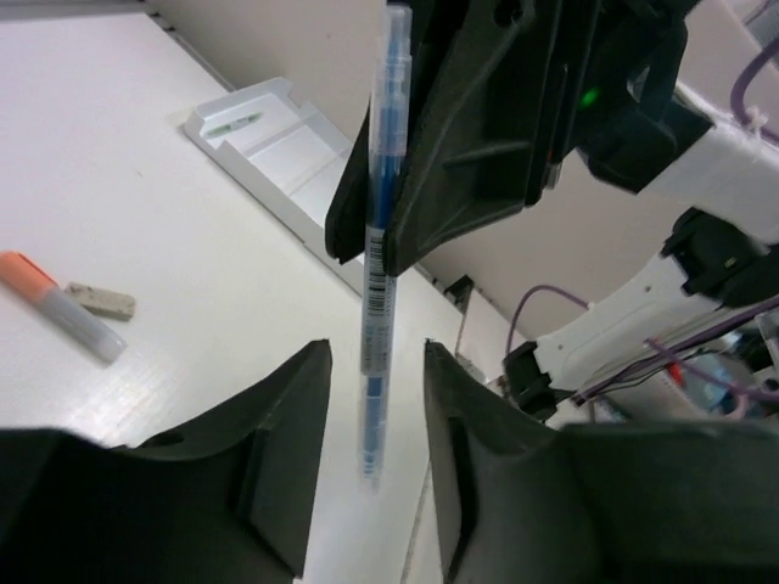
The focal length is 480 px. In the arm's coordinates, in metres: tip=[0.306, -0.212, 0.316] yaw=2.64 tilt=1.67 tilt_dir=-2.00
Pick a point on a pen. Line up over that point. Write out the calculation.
Pen: pixel (20, 273)
Where the gripper would land: (372, 351)
Offset right in the picture ≈ -0.155 m
Offset up in the picture ≈ 0.190 m
Picture right, in the arm's axes = (cos(yaw), sin(yaw)) = (cos(2.64), sin(2.64)) = (-0.877, 0.481)
Picture up, in the arm's axes = (-sin(yaw), cos(yaw)) = (-0.481, -0.877)
Move = offset right * picture right + offset up * picture up = -0.155 * (-0.877, 0.481) + 0.190 * (-0.481, -0.877) = (0.045, -0.241) m
Target = tip + move = (0.306, -0.212) + (0.045, -0.241) = (0.351, -0.453) m
Length of the move = sqrt(0.045^2 + (-0.241)^2) = 0.245 m
Already lined up (within 0.02 m)? 0.245 >= 0.02, so no
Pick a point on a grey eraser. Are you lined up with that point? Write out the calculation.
Grey eraser: pixel (104, 303)
Where the gripper would land: (372, 351)
Offset right in the picture ≈ -0.094 m
Offset up in the picture ≈ 0.202 m
Picture right, in the arm's axes = (cos(yaw), sin(yaw)) = (cos(2.64), sin(2.64)) = (-0.877, 0.481)
Picture up, in the arm's axes = (-sin(yaw), cos(yaw)) = (-0.481, -0.877)
Move = offset right * picture right + offset up * picture up = -0.094 * (-0.877, 0.481) + 0.202 * (-0.481, -0.877) = (-0.015, -0.222) m
Target = tip + move = (0.306, -0.212) + (-0.015, -0.222) = (0.291, -0.434) m
Length of the move = sqrt((-0.015)^2 + (-0.222)^2) = 0.223 m
Lined up (within 0.02 m)? 0.223 >= 0.02, so no
